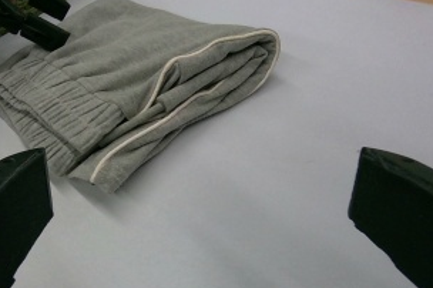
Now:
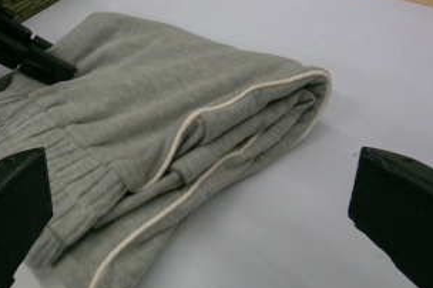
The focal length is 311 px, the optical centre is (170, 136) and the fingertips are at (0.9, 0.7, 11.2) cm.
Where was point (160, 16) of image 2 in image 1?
[157, 5]
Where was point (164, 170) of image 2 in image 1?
[151, 102]
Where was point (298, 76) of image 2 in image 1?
[251, 33]
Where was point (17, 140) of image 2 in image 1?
[41, 89]
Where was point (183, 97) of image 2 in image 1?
[167, 55]
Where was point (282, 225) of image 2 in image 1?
[240, 145]
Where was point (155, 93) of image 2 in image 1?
[147, 55]
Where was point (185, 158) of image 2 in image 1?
[167, 92]
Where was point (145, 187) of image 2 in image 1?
[138, 115]
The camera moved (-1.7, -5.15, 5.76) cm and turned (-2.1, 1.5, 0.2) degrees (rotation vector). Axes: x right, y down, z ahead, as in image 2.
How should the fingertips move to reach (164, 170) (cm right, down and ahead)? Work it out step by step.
In image 1: (151, 102)
Lens distortion: small
With the camera's turn undone = (151, 102) rotated by (2.1, -1.5, -0.2) degrees = (143, 90)
Shift in y = 90 - 170 = -80 px
Pixels from centre = 90 - 136 = -46 px
Depth = (focal length · move down - pixels from centre · move ahead) / shift = (311 · (-5.15) - (-46) · 5.76) / (-80) = (-1601.65 - (-264.96)) / (-80) = -1336.69 / (-80) = 16.7 cm
Right of the camera = (x - centre x) · depth / focal length = (164 - 170) · 16.7 / 311 = -0.3 cm
Down from the camera = (y - centre y) · depth / focal length = (170 - 136) · 16.7 / 311 = 1.8 cm
From the fingertips = (right, down, depth) - fingertips = (-0.3, 1.8, 16.7) - (0.9, 0.7, 11.2) = (-1.2, 1.1, 5.5) cm
Between the fingers? no
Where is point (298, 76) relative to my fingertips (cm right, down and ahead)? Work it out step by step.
In image 1: (251, 33)
Lens distortion: small
With the camera's turn undone = (251, 33) rotated by (2.1, -1.5, -0.2) degrees = (243, 21)
Shift in x = 243 - 298 = -55 px
Pixels from centre = 243 - 170 = 73 px
Depth = (focal length · move right - pixels from centre · move ahead) / shift = (311 · (-1.7) - 73 · 5.76) / (-55) = (-528.7 - 420.48) / (-55) = -949.18 / (-55) = 17.3 cm
Right of the camera = (x - centre x) · depth / focal length = (298 - 170) · 17.3 / 311 = 7.1 cm
Down from the camera = (y - centre y) · depth / focal length = (76 - 136) · 17.3 / 311 = -3.3 cm
From the fingertips = (right, down, depth) - fingertips = (7.1, -3.3, 17.3) - (0.9, 0.7, 11.2) = (6.2, -4.0, 6.1) cm
Between the fingers? no
